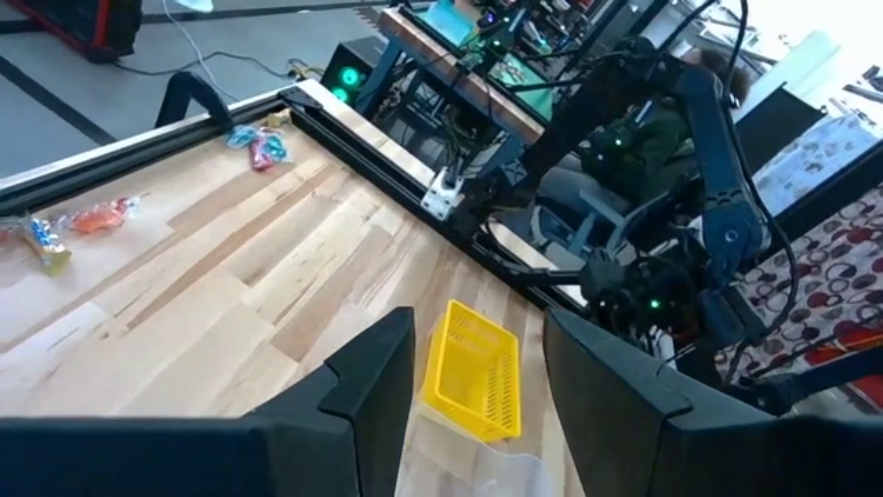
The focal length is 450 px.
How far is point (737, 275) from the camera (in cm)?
50.0
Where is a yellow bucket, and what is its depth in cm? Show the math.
Location: (475, 373)
Endpoints: (471, 308), (471, 435)
Apparent span = 435 - 308 = 127 px
True span: about 15.9 cm
Depth = focal length * true span / apparent span = 450 * 15.9 / 127 = 56.3 cm
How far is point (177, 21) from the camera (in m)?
2.35
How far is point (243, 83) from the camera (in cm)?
232.6
